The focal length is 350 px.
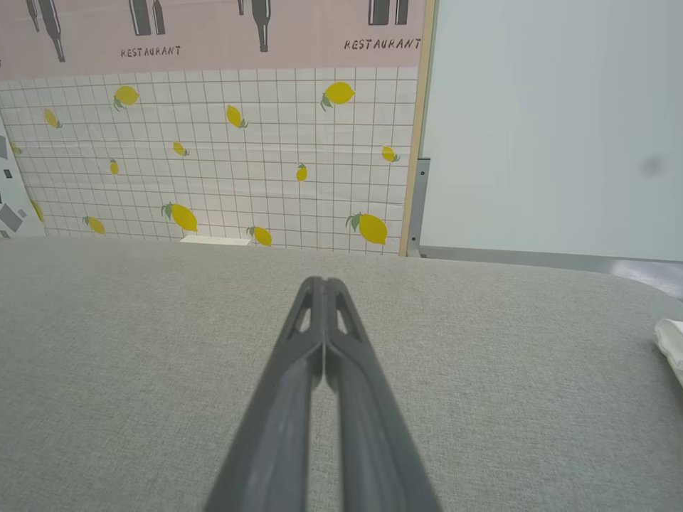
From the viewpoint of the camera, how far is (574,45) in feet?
2.971

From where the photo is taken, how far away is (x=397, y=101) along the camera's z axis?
865mm

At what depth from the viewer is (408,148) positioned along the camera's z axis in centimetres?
91.0

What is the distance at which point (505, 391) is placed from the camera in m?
0.288

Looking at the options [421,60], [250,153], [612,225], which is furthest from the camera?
[612,225]

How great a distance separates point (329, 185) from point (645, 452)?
0.832 m

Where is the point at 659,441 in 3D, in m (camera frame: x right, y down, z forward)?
(0.227, 0.133, 0.258)

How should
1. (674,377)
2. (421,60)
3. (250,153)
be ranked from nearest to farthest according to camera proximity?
(674,377), (421,60), (250,153)

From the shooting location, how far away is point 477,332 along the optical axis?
351 millimetres

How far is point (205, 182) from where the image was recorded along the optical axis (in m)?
1.011

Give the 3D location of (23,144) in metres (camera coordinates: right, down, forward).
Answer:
(-1.017, -0.361, 1.014)

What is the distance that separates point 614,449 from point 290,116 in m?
0.881

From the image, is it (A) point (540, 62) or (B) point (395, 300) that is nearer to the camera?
(B) point (395, 300)

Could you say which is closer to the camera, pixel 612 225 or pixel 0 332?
pixel 0 332

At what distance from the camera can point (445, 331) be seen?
1.148ft

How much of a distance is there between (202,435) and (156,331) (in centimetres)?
13.4

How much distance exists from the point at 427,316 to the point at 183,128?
888 mm

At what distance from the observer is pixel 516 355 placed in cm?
32.5

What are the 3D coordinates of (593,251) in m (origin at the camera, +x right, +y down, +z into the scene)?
(0.781, -0.014, 1.143)

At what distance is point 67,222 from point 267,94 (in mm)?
864

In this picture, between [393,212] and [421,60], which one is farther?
[393,212]

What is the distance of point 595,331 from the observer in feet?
1.211

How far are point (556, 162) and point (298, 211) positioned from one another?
744 millimetres
